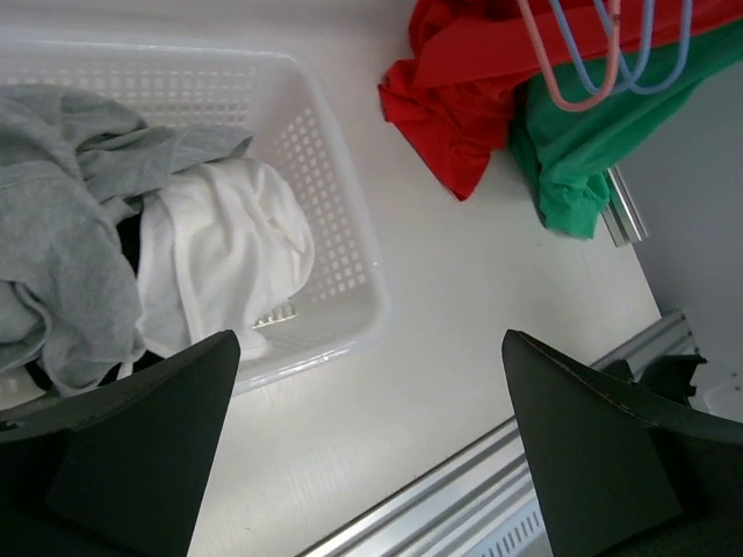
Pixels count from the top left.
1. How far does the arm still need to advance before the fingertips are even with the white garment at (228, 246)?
5.4 in
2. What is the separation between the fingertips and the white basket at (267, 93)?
13.1 in
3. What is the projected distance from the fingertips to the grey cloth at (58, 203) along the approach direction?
4.7 in
